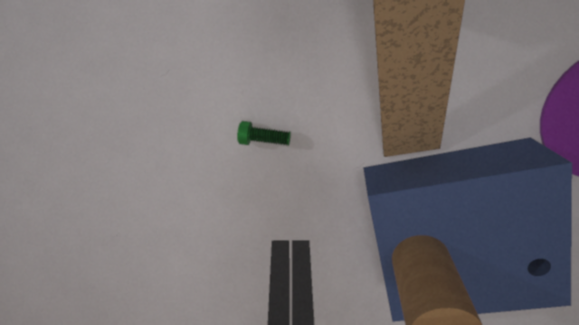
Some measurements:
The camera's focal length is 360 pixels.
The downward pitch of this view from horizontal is 67°.
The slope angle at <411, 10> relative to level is 37°.
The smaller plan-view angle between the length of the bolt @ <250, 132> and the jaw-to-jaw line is 5°.
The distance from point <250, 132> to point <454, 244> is 164 mm.
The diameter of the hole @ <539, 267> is 14 mm.
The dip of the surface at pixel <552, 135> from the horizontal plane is 0°.
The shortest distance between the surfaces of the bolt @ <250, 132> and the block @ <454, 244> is 61 mm.
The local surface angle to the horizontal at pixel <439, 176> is 90°.
